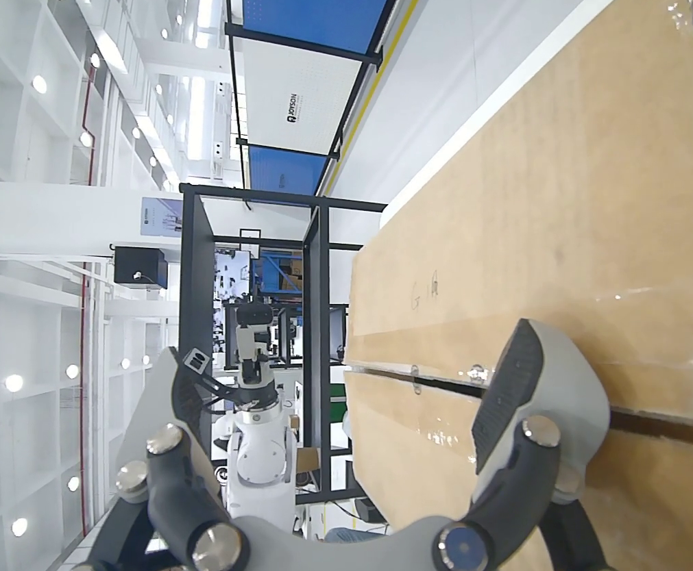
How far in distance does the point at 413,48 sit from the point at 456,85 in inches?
27.50

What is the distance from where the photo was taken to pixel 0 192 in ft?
8.283

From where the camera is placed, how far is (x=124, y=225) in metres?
2.758

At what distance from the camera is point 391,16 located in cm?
246.0

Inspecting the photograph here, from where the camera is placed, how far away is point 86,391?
389.8 centimetres

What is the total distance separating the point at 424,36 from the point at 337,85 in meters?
1.117

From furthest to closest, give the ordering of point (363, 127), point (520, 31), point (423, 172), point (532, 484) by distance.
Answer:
point (363, 127) → point (520, 31) → point (423, 172) → point (532, 484)

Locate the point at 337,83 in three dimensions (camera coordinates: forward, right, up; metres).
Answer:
(2.924, -0.093, 1.682)

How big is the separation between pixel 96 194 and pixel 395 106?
7.909 ft

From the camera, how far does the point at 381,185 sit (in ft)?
8.601

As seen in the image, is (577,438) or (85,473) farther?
(85,473)

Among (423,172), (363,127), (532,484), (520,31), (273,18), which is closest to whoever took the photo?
(532,484)

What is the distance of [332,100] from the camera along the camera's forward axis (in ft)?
10.215

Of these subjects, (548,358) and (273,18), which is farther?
(273,18)

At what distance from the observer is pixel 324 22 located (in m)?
2.399

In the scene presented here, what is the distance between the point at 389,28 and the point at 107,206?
2.582m

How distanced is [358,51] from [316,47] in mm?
324

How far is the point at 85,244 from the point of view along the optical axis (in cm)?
268.8

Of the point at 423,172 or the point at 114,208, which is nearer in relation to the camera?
the point at 423,172

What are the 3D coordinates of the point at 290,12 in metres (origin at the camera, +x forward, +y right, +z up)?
(2.327, -0.390, 1.838)

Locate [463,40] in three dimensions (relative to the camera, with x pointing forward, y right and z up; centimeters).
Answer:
(161.2, 55.1, 116.1)

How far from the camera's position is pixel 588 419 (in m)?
0.079

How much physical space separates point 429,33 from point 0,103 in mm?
3719
